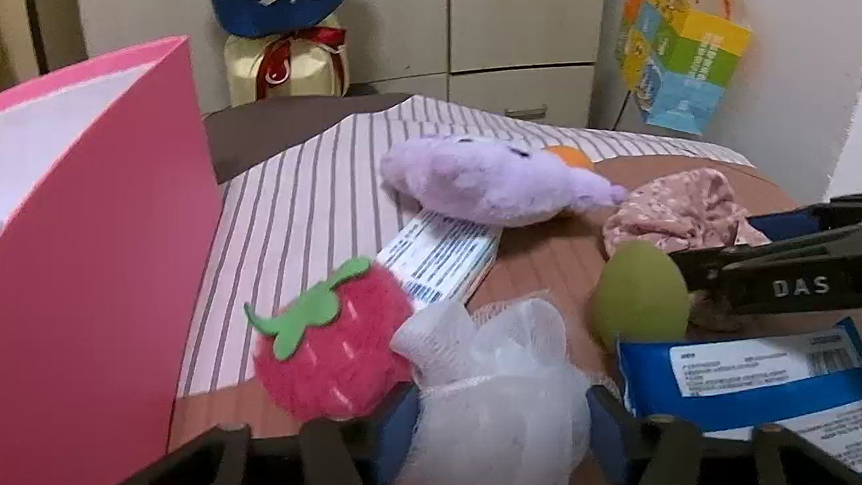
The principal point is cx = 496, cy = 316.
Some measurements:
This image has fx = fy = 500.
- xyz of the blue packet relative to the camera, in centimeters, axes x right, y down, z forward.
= (13.0, 4.3, 17.0)
